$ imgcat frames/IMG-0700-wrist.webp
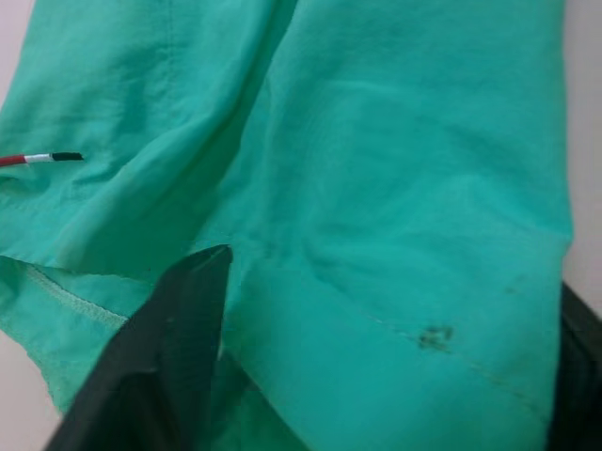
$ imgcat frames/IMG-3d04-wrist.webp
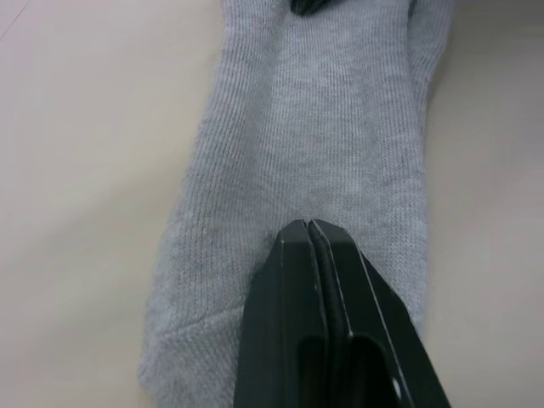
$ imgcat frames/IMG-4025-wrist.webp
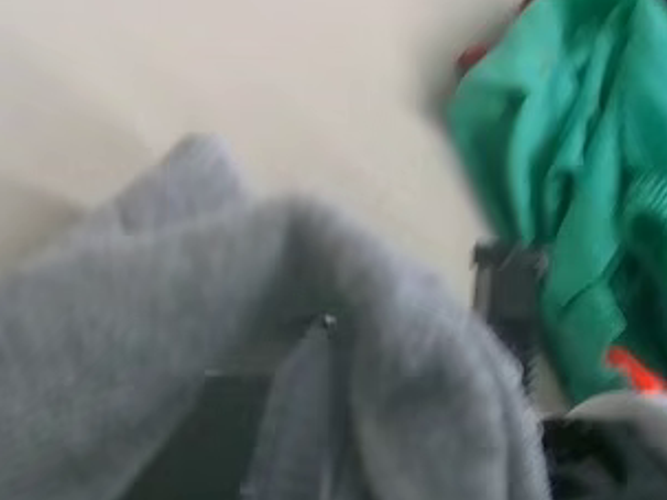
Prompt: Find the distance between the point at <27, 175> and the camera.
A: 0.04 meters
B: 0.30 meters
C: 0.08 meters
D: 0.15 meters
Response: D

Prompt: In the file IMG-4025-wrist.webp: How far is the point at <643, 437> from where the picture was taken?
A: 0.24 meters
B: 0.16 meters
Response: B

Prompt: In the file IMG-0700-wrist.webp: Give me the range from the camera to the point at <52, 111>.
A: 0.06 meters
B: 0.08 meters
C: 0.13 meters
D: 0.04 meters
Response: C

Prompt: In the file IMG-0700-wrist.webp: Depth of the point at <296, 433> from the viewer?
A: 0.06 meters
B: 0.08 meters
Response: B

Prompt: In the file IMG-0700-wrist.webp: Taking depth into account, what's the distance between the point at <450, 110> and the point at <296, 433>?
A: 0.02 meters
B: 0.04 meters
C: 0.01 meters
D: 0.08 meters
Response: D

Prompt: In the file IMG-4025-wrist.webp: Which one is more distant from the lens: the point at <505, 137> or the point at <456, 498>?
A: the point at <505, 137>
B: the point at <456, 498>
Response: A

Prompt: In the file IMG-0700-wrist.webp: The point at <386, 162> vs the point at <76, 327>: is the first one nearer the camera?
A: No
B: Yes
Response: B

